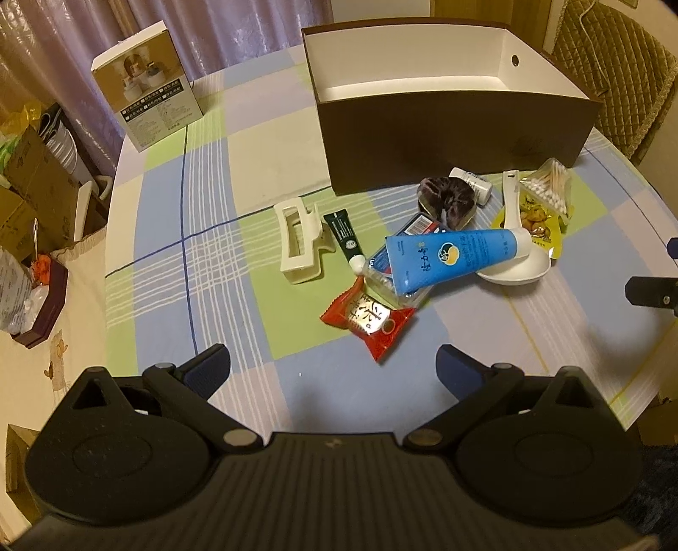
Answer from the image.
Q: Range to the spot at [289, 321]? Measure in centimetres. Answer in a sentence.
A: Its depth is about 28.0 cm.
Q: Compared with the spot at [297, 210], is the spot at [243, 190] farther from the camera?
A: Yes
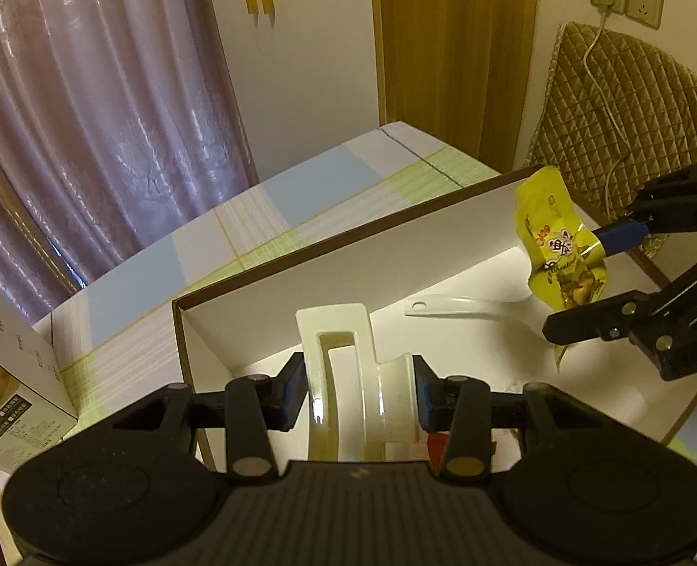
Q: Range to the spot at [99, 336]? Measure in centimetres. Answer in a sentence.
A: Its depth is about 36.3 cm.
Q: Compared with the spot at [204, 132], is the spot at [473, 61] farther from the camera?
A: No
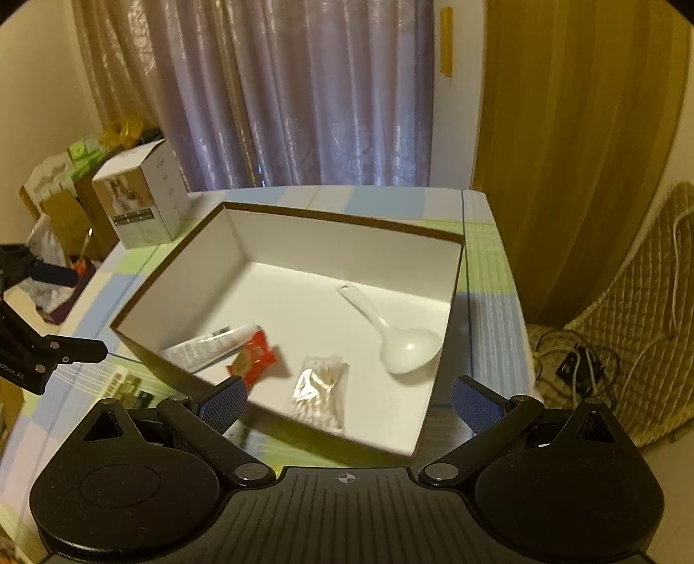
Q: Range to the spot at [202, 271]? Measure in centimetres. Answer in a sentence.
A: Its depth is about 43.4 cm.
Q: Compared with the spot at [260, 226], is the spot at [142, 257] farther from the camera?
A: Yes
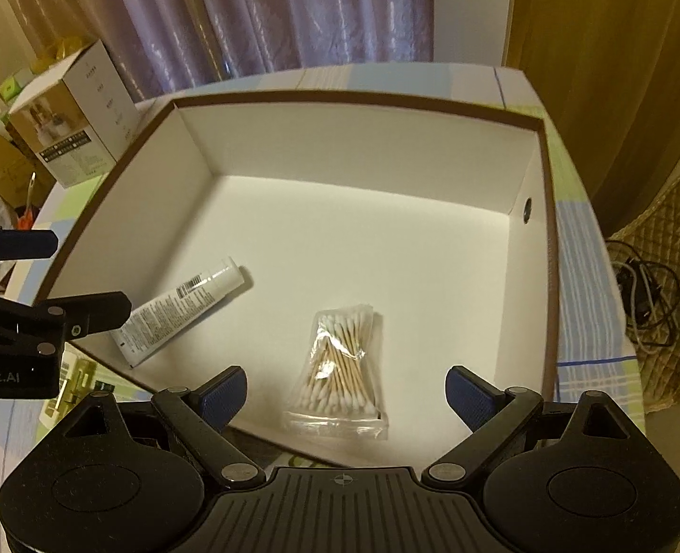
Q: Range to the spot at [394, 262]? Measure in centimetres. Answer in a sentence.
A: Its depth is about 30.5 cm.
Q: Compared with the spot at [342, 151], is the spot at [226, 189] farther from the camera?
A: Yes
